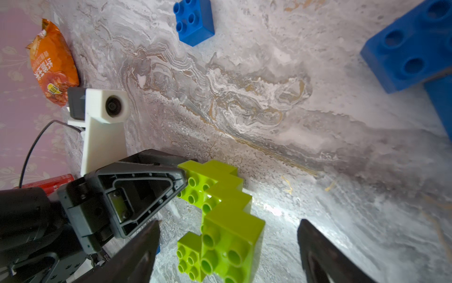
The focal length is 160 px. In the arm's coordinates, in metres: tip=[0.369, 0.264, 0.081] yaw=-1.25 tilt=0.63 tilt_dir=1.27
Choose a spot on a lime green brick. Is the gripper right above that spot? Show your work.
Lime green brick: at (189, 244)
Where the gripper would land: (227, 229)
Offset right in the picture ≈ -0.068 m
Offset up in the picture ≈ -0.063 m
Picture right, in the arm's axes = (cos(yaw), sin(yaw)) = (cos(-1.25), sin(-1.25)) = (0.315, -0.949)
Picture up, in the arm's axes = (-sin(yaw), cos(yaw)) = (0.949, 0.315)
Move = offset right × picture right + offset up × picture up = -0.068 × (0.315, -0.949) + (-0.063) × (0.949, 0.315) = (-0.081, 0.045) m
New position = tip + move = (0.369, 0.264) + (-0.081, 0.045) = (0.288, 0.309) m
Length of the move = √((-0.081)² + 0.045²) = 0.093 m
Lined up (within 0.02 m)? 0.093 ≥ 0.02, so no
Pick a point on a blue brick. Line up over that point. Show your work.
Blue brick: at (407, 53)
Where the gripper would land: (227, 229)
Offset right in the picture ≈ 0.080 m
Offset up in the picture ≈ 0.092 m
Picture right, in the arm's axes = (cos(yaw), sin(yaw)) = (cos(-1.25), sin(-1.25)) = (0.315, -0.949)
Picture up, in the arm's axes = (-sin(yaw), cos(yaw)) = (0.949, 0.315)
Move = offset right × picture right + offset up × picture up = 0.080 × (0.315, -0.949) + 0.092 × (0.949, 0.315) = (0.113, -0.047) m
New position = tip + move = (0.369, 0.264) + (0.113, -0.047) = (0.482, 0.217) m
Length of the move = √(0.113² + (-0.047)²) = 0.122 m
Lined up to begin with (within 0.02 m)? 0.122 ≥ 0.02, so no
